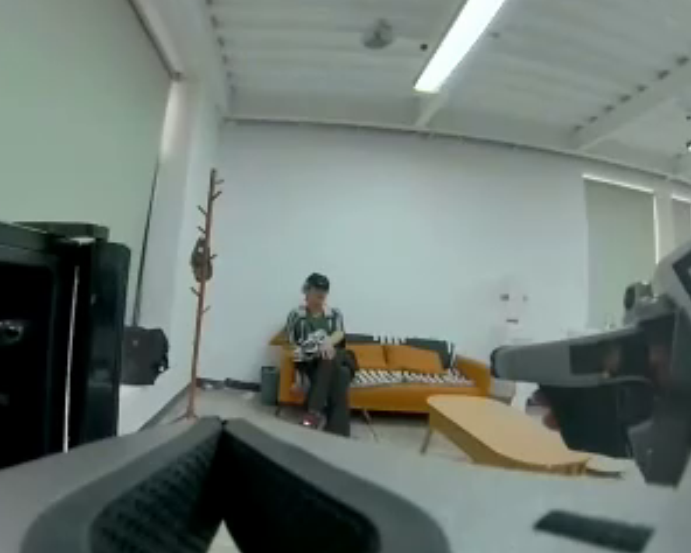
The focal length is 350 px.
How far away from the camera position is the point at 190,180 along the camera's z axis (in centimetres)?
230.2

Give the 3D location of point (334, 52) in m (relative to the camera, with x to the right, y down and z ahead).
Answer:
(0.011, -1.770, 2.570)

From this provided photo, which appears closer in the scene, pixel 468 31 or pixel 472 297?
pixel 468 31

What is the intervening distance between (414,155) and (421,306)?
58.72 inches

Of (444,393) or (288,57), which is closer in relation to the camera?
(288,57)

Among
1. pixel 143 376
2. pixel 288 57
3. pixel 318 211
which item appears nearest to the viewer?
pixel 143 376

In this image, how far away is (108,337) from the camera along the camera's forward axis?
30.7 centimetres

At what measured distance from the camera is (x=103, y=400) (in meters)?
0.31

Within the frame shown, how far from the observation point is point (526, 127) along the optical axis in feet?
12.20

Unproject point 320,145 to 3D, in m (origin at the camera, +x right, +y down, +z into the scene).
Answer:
(-0.198, -1.288, 3.403)

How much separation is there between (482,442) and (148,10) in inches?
108.64

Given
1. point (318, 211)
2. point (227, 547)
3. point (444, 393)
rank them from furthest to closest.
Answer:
1. point (318, 211)
2. point (444, 393)
3. point (227, 547)

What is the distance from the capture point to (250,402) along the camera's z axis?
9.439 feet

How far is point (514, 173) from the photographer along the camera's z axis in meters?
3.80

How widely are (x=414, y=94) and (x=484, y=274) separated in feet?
6.05

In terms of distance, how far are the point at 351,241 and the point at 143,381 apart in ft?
7.42

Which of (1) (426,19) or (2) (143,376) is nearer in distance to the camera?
(2) (143,376)

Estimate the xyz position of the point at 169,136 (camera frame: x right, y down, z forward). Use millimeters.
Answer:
(-1213, -1022, 2186)

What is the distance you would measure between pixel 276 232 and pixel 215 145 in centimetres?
100.9

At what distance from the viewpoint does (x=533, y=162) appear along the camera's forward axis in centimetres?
386.6

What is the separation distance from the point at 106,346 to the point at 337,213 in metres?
3.17

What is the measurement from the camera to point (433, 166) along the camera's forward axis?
3.62 meters

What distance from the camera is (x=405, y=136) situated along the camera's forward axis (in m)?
3.59
